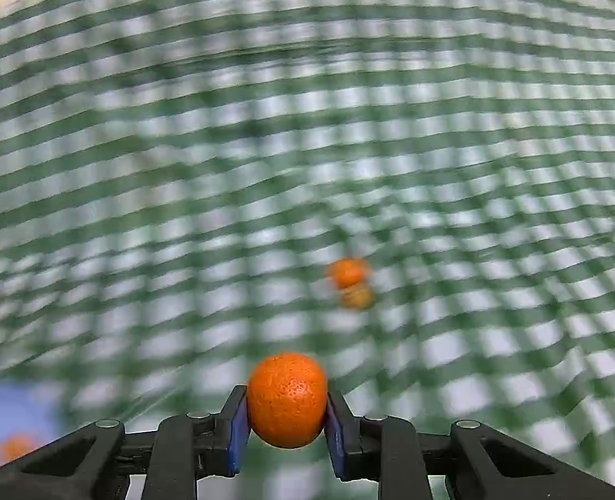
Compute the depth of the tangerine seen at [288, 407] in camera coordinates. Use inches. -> It's 4.7 inches away.
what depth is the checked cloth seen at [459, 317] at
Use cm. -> Somewhere near 38.9 centimetres.
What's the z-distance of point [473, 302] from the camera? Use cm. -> 40.8 centimetres from the camera.
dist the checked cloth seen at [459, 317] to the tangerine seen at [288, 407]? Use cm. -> approx 31.2 centimetres
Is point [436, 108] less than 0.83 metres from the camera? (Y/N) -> Y
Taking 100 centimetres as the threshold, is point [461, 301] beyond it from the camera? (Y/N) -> N
